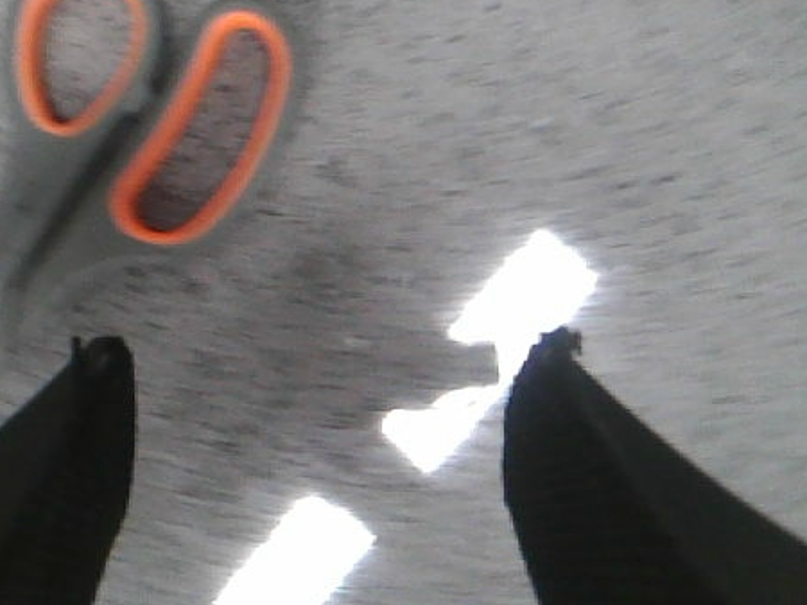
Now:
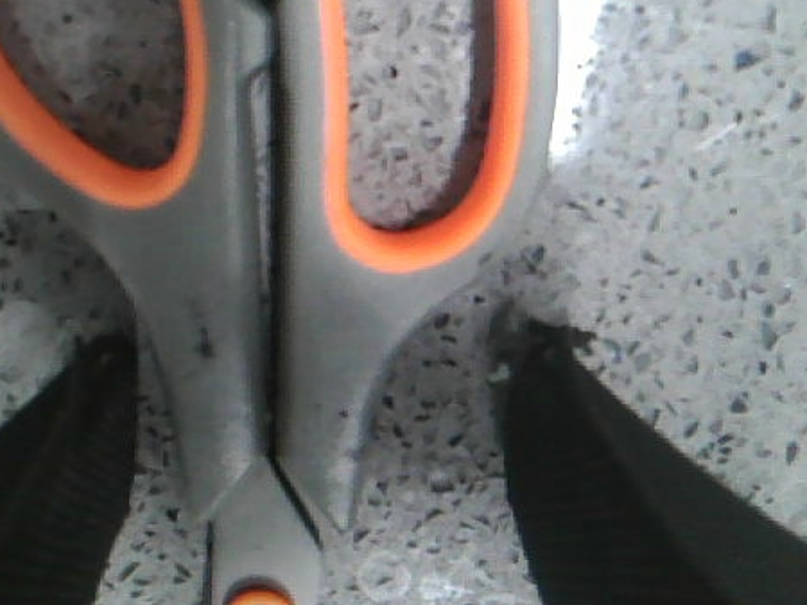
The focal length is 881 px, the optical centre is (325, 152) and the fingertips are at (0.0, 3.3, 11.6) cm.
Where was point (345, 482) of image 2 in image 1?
[34, 316]
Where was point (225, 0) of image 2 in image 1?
[138, 77]
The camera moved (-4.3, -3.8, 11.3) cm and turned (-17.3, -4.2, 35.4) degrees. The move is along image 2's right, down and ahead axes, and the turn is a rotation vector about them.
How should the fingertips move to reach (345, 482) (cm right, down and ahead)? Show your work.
Same point in image 1: (34, 316)
Lens distortion: small
Without the rotation = (34, 316) rotated by (17.3, 4.2, -35.4) degrees = (172, 176)
Parallax in y = 176 - 482 = -306 px
Pixels from centre = 176 - 152 = 24 px
Depth = (focal length × move down - pixels from centre × move ahead) / parallax = (881 × (-3.8) - 24 × 11.3) / (-306) = (-3347.8 - 271.2) / (-306) = -3619 / (-306) = 11.8 cm
Right of the camera = (x - centre x) × depth / focal length = (345 - 325) × 11.8 / 881 = 0.3 cm
Down from the camera = (y - centre y) × depth / focal length = (482 - 152) × 11.8 / 881 = 4.4 cm
Offset = (right, down, depth) - fingertips = (0.3, 4.4, 11.8) - (0.0, 3.3, 11.6) = (0.3, 1.1, 0.2) cm
Between the fingers? maybe
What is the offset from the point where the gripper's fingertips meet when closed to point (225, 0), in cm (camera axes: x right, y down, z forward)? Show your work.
Same point in image 1: (138, 77)
Lens distortion: small
Without the rotation = (138, 77) rotated by (17.3, 4.2, -35.4) degrees = (102, -74)
Parallax in x = 102 - 225 = -123 px
Pixels from centre = 102 - 325 = -223 px
Depth = (focal length × move right - pixels from centre × move ahead) / parallax = (881 × (-4.3) - (-223) × 11.3) / (-123) = (-3788.3 - (-2519.9)) / (-123) = -1268.4 / (-123) = 10.3 cm
Right of the camera = (x - centre x) × depth / focal length = (225 - 325) × 10.3 / 881 = -1.2 cm
Down from the camera = (y - centre y) × depth / focal length = (0 - 152) × 10.3 / 881 = -1.8 cm
Offset = (right, down, depth) - fingertips = (-1.2, -1.8, 10.3) - (0.0, 3.3, 11.6) = (-1.2, -5.1, -1.3) cm
Between the fingers? no
